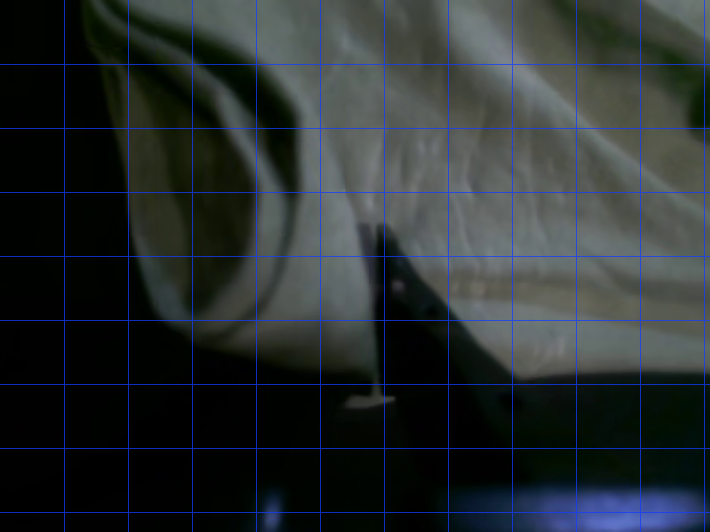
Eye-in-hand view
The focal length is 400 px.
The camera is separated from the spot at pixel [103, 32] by 9.8 centimeters.
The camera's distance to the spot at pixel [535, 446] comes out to 5.4 centimeters.
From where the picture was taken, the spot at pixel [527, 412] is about 5.9 centimeters away.
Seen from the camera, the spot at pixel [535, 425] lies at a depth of 5.7 centimeters.
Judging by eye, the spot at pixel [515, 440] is 5.4 centimeters from the camera.
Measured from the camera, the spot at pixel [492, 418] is 5.7 centimeters away.
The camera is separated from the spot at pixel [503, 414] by 5.8 centimeters.
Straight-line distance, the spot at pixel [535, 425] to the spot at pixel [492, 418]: 0.6 centimeters.
